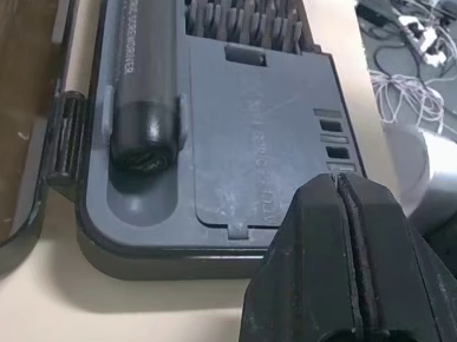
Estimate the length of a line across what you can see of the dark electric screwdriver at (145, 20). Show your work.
Physical size ≈ 1.5 cm
Opposite edges: (122, 20), (175, 20)
Size in pixels = 175 - 122 = 53 px
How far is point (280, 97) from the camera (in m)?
0.151
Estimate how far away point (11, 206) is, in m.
0.113
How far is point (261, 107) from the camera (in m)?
0.146
